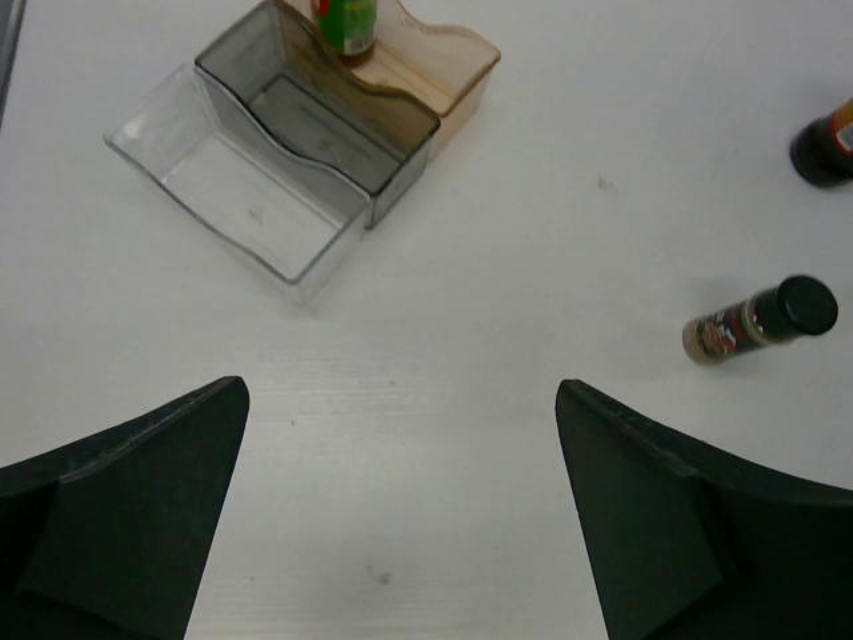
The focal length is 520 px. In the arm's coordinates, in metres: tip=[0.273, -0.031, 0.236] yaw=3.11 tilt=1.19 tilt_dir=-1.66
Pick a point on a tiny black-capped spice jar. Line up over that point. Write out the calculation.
Tiny black-capped spice jar: pixel (797, 307)
Spot straight below the gripper: (365, 448)
Error right in the picture ≈ 0.258 m
Error up in the picture ≈ 0.080 m
Picture right, in the arm's axes = (cos(yaw), sin(yaw)) = (cos(3.11), sin(3.11)) = (-1.000, 0.032)
Picture up, in the arm's axes = (-sin(yaw), cos(yaw)) = (-0.032, -1.000)
Move = error right · picture right + error up · picture up = 0.258 · (-1.000, 0.032) + 0.080 · (-0.032, -1.000) = (-0.261, -0.072) m
New position = tip + move = (0.273, -0.031) + (-0.261, -0.072) = (0.012, -0.103) m
Distance to move = √((-0.261)² + (-0.072)²) = 0.271 m
Lined up before moving (within 0.02 m)? 0.271 ≥ 0.02, so no
